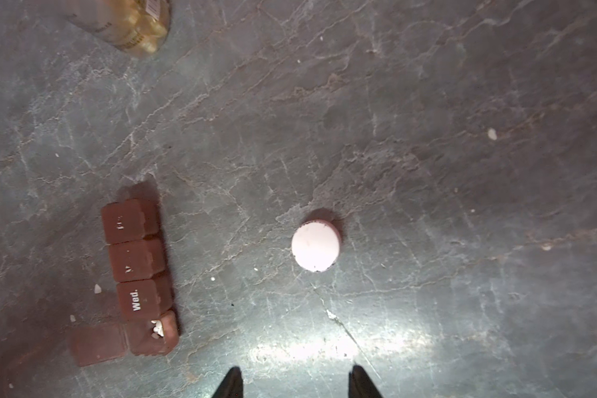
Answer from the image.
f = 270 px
If the wrist camera rolled 180 degrees about its lens axis, on which side of the white round cap at (316, 236) would the bottle at (127, 21) appear, right or left?
right
If the aim is to nudge the bottle at (127, 21) so it ends up further from the white round cap at (316, 236), should the gripper contact the bottle at (127, 21) on its left or right side from the camera's perspective?
right
